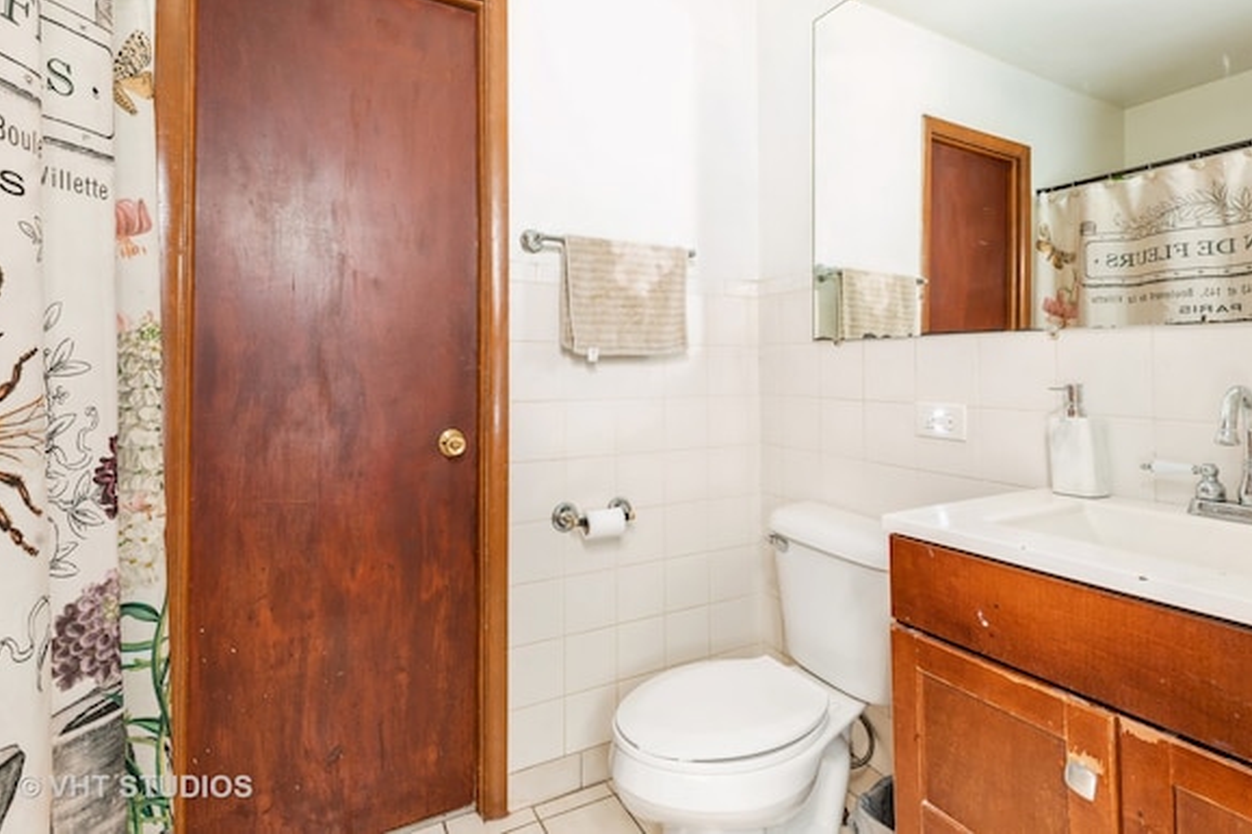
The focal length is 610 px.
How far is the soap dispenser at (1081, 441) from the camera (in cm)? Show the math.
Opposite edges: (1071, 383), (1080, 498)
True span ~ 21.1 cm
Span in pixels = sqrt((1080 - 1071)**2 + (498 - 383)**2) = 115 px
Depth = focal length * true span / span in pixels = 610 * 21.1 / 115 = 111.9 cm
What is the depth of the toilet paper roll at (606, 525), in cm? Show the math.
Opposite edges: (587, 523), (628, 523)
True span ~ 10.4 cm
Span in pixels = 628 - 587 = 41 px
Depth = focal length * true span / span in pixels = 610 * 10.4 / 41 = 154.7 cm
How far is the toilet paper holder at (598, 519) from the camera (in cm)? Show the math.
Opposite edges: (551, 523), (634, 515)
True span ~ 21.0 cm
Span in pixels = sqrt((634 - 551)**2 + (523 - 515)**2) = 83 px
Depth = focal length * true span / span in pixels = 610 * 21.0 / 83 = 154.3 cm
